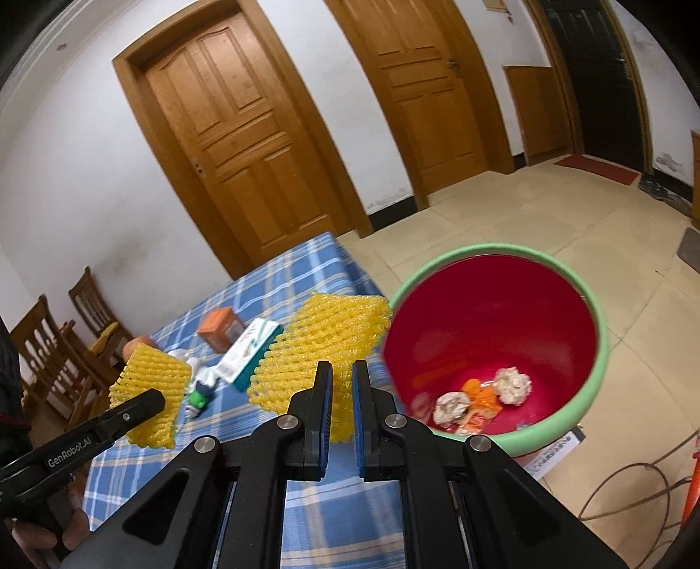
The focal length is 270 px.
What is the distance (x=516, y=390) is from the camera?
34.1 cm

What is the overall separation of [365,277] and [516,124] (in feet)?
7.019

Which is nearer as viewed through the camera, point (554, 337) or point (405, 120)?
point (554, 337)

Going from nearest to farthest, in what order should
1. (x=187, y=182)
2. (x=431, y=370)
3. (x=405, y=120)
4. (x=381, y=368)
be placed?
1. (x=381, y=368)
2. (x=431, y=370)
3. (x=187, y=182)
4. (x=405, y=120)

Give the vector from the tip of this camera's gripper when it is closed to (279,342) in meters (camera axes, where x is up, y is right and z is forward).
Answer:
(0.008, -0.044, 0.044)

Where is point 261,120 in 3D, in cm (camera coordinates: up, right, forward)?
(115.3, -53.3, 140.5)

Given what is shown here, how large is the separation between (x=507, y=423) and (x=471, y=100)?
2.251 m

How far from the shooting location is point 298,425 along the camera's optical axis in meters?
0.076

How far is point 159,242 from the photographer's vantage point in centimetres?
144.1

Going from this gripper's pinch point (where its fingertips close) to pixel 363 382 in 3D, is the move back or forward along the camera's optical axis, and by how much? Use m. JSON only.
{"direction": "back", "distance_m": 0.029}

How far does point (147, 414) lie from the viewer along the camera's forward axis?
13.3 centimetres

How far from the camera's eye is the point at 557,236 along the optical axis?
99.0 cm

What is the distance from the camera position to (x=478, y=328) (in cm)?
35.9

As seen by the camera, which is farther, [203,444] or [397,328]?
[397,328]

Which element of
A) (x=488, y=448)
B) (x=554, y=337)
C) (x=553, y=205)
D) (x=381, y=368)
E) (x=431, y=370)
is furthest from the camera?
(x=553, y=205)

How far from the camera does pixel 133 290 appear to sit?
153.3cm

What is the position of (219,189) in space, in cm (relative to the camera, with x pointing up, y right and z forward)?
(74.9, -84.7, 158.8)

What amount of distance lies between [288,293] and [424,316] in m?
0.190

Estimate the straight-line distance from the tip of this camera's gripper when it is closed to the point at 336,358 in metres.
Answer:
0.011

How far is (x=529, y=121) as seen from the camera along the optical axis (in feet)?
4.809

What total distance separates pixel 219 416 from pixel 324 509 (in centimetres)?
16.2

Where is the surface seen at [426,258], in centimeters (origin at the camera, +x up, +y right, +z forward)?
(20.4, 41.3, 130.5)

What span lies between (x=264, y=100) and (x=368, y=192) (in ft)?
3.067

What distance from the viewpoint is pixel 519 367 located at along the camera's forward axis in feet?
1.186

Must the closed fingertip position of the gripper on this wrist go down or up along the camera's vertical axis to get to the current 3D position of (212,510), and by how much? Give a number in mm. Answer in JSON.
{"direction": "down", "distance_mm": 19}

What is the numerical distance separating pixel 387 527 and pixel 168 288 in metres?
1.974

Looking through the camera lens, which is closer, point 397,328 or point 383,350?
point 383,350
